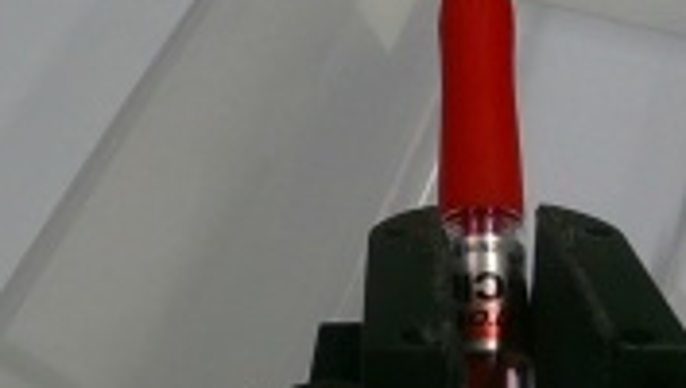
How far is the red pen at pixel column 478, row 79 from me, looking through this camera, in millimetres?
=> about 108 mm
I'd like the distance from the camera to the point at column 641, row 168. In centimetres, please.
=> about 22.2 cm
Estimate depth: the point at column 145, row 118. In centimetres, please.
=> about 14.8 cm
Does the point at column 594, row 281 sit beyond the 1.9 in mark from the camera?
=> yes
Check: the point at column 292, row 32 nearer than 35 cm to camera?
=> yes
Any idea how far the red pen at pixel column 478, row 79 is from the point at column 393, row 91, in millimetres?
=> about 107 mm
